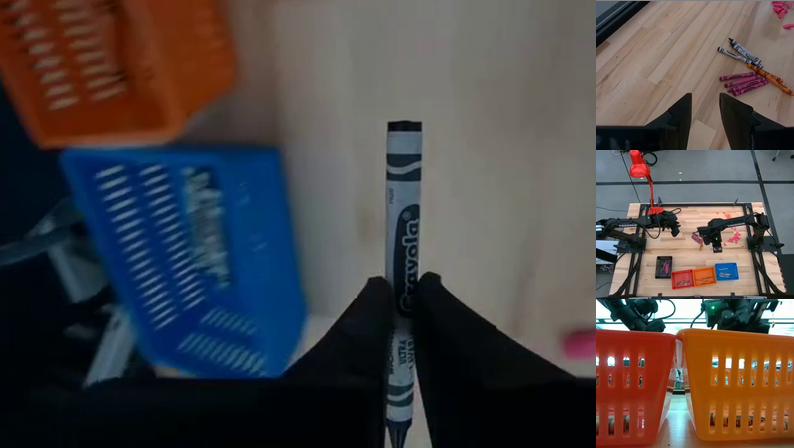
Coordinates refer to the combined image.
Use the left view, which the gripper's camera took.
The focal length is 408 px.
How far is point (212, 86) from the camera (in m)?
0.190
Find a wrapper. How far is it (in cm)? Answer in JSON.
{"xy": [403, 296], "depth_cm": 9.9}
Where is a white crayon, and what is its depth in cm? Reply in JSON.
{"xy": [403, 212], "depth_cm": 9.6}
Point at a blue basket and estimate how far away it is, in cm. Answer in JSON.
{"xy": [183, 249], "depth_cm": 28.7}
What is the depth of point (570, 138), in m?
0.165
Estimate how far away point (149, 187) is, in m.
0.256
